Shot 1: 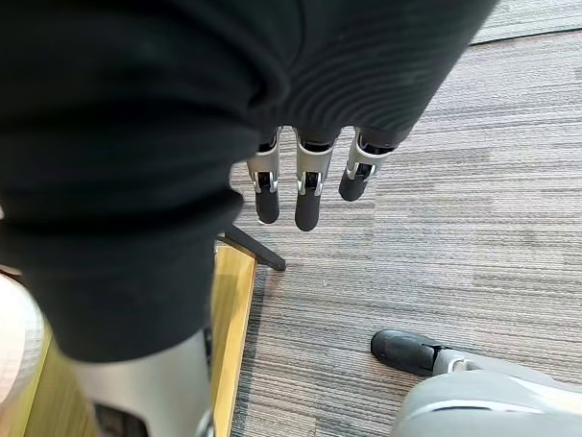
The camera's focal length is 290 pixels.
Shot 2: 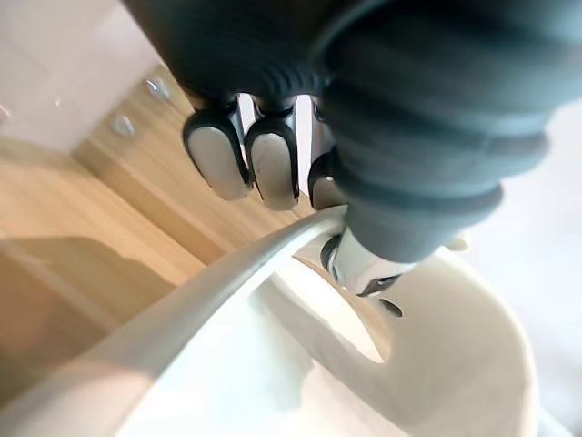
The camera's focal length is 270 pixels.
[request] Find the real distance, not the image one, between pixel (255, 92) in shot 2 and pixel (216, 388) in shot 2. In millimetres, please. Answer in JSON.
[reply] {"value_mm": 118}
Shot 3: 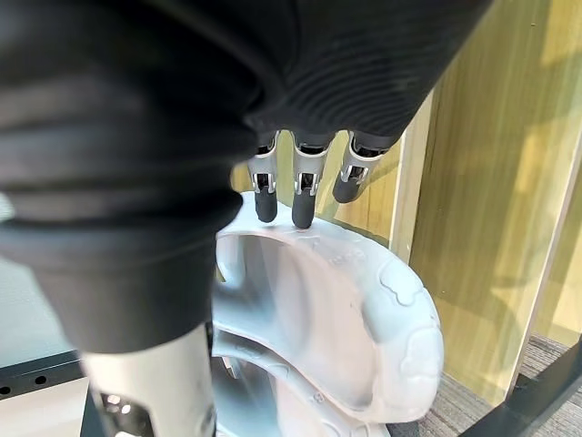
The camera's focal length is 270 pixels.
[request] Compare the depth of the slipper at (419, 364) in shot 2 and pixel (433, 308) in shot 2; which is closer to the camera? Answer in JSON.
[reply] {"value": "pixel (433, 308) in shot 2"}
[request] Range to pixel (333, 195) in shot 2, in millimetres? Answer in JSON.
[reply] {"value_mm": 90}
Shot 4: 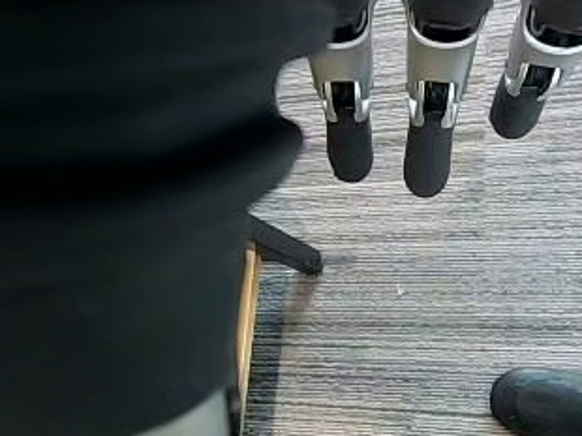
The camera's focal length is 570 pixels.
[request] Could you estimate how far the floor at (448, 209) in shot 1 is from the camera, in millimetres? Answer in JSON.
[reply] {"value_mm": 555}
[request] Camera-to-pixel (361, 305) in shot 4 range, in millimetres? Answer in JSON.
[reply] {"value_mm": 600}
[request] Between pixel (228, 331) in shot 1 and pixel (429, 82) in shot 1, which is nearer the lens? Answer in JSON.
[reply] {"value": "pixel (429, 82) in shot 1"}
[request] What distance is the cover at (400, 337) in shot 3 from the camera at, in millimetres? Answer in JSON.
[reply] {"value_mm": 121}
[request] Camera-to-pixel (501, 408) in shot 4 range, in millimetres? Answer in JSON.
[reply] {"value_mm": 506}
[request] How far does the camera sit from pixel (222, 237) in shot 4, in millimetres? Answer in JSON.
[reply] {"value_mm": 58}
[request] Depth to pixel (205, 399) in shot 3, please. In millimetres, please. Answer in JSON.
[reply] {"value_mm": 67}
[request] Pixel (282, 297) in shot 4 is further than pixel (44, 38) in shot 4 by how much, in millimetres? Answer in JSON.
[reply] {"value_mm": 601}
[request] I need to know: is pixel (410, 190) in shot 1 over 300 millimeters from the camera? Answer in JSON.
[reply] {"value": true}
